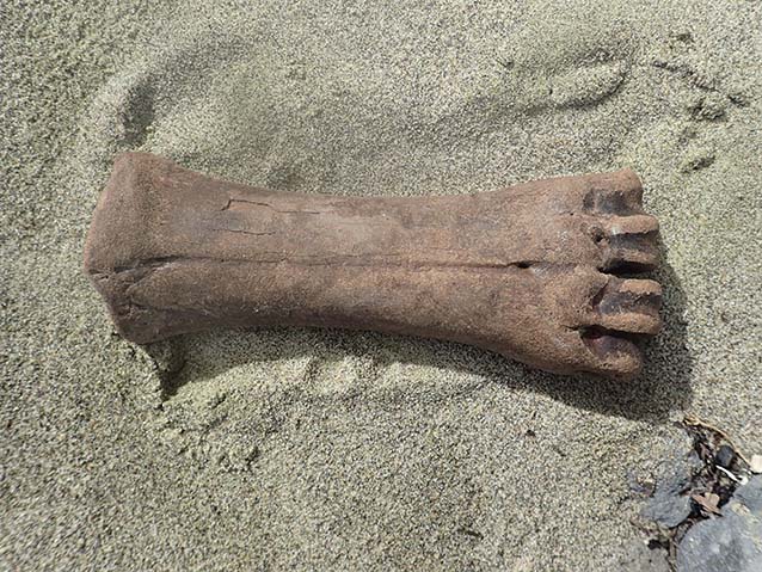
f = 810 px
The maximum extent of the large brown bone at (381,263) is roughly 20 centimetres.
